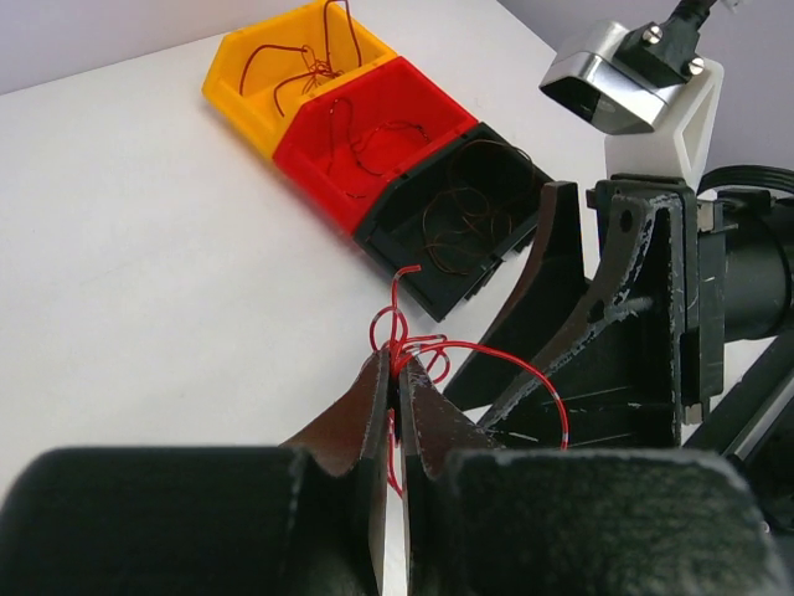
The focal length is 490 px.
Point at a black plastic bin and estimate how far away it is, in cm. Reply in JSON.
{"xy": [462, 210], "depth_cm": 53.9}
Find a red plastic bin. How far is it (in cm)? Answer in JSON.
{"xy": [351, 139], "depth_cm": 54.3}
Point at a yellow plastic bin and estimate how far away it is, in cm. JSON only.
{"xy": [274, 65], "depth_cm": 55.0}
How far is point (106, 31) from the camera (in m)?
0.522
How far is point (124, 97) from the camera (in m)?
0.532
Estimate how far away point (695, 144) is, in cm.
17.6
